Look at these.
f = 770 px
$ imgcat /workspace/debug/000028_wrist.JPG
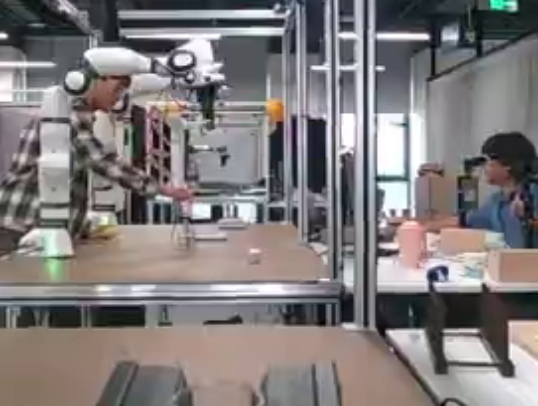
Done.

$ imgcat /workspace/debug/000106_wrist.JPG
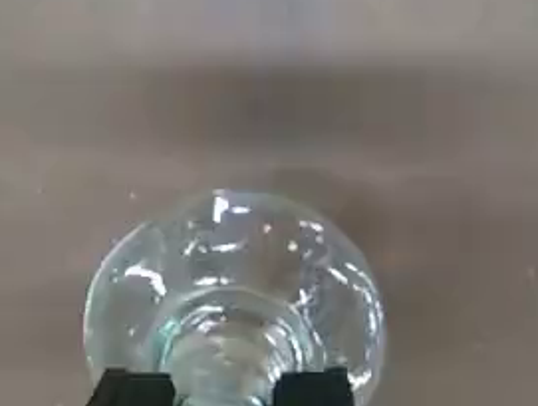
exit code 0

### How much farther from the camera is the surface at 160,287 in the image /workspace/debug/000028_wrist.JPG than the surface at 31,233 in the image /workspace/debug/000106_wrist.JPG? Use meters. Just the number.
2.04

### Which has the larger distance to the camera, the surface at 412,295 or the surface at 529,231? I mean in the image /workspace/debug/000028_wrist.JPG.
surface at 529,231

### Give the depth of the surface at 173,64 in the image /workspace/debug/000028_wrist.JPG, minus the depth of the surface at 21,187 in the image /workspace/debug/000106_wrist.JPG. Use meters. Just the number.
2.69

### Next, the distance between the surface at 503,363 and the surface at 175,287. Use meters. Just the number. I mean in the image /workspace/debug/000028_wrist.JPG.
1.22

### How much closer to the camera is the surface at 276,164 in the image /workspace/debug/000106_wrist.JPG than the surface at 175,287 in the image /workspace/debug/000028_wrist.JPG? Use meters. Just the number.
2.04

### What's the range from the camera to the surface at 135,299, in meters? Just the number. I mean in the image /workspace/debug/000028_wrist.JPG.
2.29

